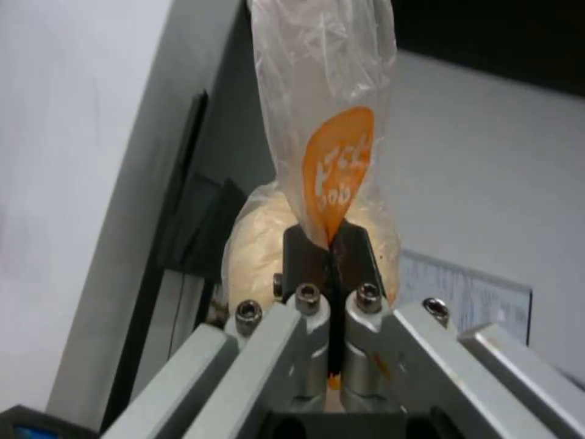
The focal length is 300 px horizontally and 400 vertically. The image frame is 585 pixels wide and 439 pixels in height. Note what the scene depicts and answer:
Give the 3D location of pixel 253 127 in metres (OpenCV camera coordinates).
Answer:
(-0.140, -0.234, 1.051)

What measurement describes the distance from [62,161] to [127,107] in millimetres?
203

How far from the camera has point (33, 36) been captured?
0.84 metres

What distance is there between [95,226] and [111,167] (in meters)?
0.12

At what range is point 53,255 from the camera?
746mm

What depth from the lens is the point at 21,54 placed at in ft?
2.73

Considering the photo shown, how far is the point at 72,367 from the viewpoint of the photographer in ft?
2.45

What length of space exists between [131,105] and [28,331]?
48.8 cm

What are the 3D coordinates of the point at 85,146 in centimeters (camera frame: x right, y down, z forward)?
(-54.6, -13.8, 77.8)

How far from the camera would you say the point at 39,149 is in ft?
2.59

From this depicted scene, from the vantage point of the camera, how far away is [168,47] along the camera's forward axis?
0.83m

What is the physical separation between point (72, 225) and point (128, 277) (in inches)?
7.20

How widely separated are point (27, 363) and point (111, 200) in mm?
348

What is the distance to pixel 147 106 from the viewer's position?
0.80 metres

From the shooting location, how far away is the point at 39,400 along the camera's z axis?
2.291 ft

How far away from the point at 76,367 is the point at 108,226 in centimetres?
28.7

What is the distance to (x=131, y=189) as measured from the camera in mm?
811

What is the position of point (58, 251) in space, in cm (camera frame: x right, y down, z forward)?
(-59.4, 6.8, 74.6)
